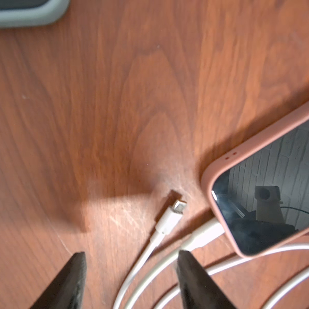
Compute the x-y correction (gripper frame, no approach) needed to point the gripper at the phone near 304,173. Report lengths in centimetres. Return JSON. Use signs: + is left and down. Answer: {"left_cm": -10.1, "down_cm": -3.4}
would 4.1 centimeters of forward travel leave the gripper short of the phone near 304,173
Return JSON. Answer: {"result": false}
